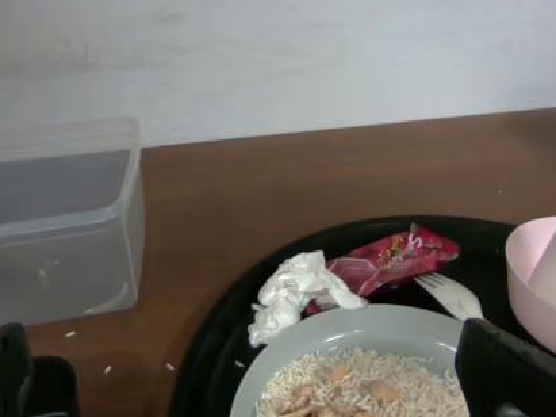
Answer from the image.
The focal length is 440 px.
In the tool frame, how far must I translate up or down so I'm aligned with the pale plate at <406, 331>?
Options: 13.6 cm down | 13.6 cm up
13.6 cm down
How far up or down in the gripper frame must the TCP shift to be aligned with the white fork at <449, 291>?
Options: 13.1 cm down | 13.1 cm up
13.1 cm down
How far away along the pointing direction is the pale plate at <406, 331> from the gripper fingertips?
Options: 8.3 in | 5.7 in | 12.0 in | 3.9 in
5.7 in
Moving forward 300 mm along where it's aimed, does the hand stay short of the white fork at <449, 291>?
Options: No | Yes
No
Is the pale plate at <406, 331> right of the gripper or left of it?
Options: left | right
right
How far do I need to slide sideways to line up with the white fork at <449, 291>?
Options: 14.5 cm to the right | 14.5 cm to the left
14.5 cm to the right
